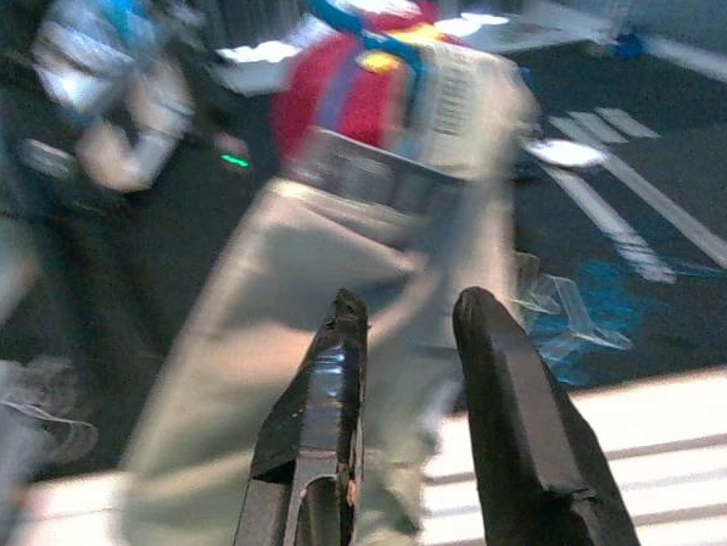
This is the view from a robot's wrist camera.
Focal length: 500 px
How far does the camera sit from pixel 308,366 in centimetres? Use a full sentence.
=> The z-distance from the camera to pixel 308,366 is 7.9 centimeters.
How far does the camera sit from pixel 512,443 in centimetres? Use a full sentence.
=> The z-distance from the camera to pixel 512,443 is 6.6 centimeters.
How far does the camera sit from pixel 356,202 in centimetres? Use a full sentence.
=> The z-distance from the camera to pixel 356,202 is 14.8 centimeters.
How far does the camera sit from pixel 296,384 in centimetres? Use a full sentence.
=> The z-distance from the camera to pixel 296,384 is 7.7 centimeters.
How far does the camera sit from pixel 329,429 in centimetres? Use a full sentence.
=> The z-distance from the camera to pixel 329,429 is 6.5 centimeters.
